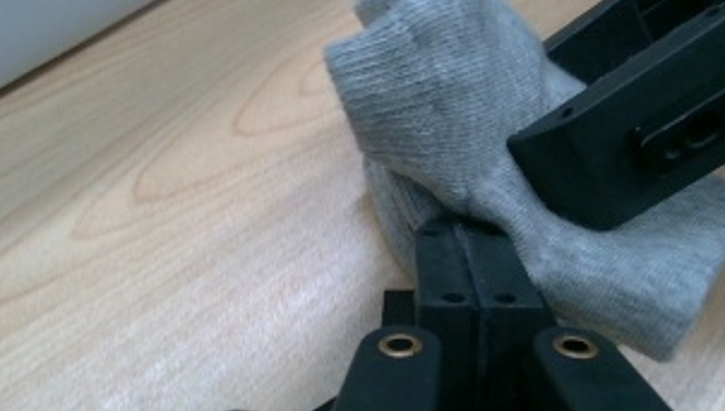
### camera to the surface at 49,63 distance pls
155 mm

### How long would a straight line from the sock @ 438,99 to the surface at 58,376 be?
90 mm

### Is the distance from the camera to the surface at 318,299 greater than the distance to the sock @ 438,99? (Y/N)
Y

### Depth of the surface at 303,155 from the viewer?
136 mm

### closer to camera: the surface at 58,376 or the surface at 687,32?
the surface at 687,32

